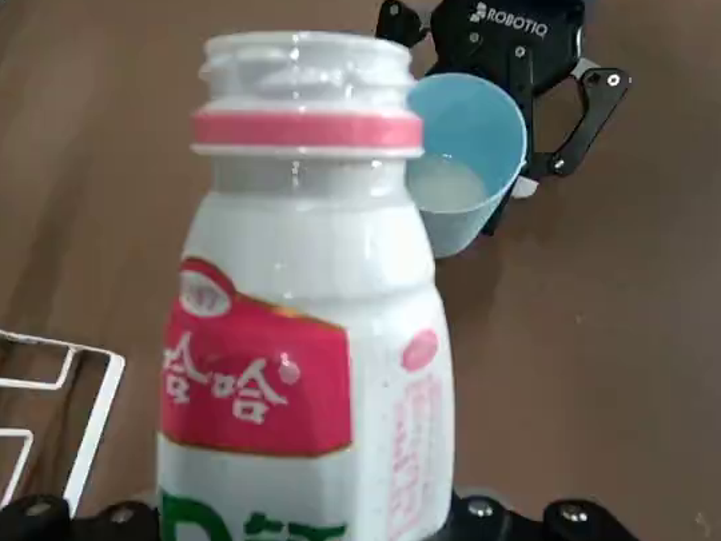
* **depth to the spot at (x=75, y=448):** 28.3 centimetres
* **greater camera distance (the spot at (x=314, y=420), the spot at (x=673, y=128)):** the spot at (x=673, y=128)
* **farther one between the spot at (x=329, y=366) and the spot at (x=720, y=32):** the spot at (x=720, y=32)
* **depth at the spot at (x=361, y=44):** 8.1 centimetres
* **viewer distance to the spot at (x=560, y=516):** 9.9 centimetres
* **dist the spot at (x=673, y=128) to the spot at (x=75, y=448):** 41.8 centimetres
